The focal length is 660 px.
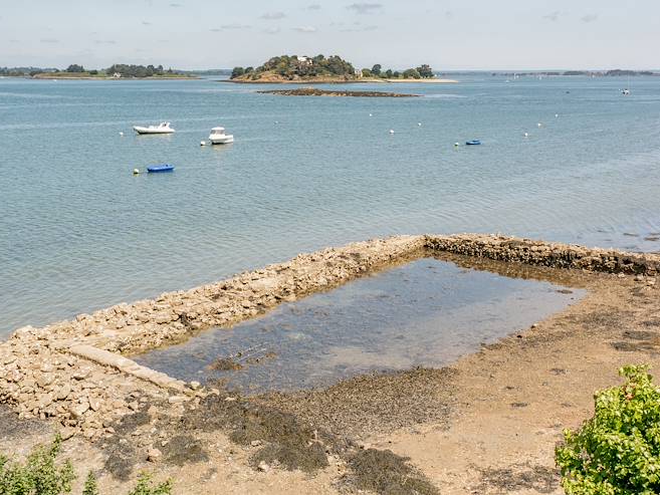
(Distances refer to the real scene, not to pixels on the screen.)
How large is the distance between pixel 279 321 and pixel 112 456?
421 inches

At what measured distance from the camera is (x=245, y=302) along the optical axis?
2647cm

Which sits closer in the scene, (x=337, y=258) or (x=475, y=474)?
(x=475, y=474)

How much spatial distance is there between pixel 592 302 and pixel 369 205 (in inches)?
851

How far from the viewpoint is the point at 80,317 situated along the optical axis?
80.6 feet

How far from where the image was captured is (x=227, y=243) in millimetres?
36571

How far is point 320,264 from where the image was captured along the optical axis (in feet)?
102

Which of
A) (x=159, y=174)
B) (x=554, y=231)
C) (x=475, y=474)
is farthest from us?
(x=159, y=174)

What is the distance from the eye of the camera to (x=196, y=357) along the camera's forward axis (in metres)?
22.3

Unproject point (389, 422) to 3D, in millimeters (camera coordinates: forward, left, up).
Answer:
(17419, -1569, -4627)

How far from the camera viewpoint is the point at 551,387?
19.5 metres

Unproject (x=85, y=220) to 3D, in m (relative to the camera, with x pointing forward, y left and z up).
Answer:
(41.65, 15.44, 1.72)

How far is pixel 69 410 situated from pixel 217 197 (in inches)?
1296

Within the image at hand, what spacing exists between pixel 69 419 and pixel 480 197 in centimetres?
3747

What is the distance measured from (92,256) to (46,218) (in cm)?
1017

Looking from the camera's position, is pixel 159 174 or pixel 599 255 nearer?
pixel 599 255

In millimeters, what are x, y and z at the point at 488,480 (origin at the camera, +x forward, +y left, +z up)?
(14737, -3556, -5220)

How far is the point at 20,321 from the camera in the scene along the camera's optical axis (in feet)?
84.2

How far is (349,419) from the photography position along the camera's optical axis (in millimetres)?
17609

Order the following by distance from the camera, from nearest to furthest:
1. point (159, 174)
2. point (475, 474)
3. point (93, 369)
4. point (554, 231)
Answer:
point (475, 474), point (93, 369), point (554, 231), point (159, 174)

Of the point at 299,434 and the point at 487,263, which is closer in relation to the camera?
the point at 299,434

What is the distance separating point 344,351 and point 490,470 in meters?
8.36

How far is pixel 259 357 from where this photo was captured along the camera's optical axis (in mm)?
22129
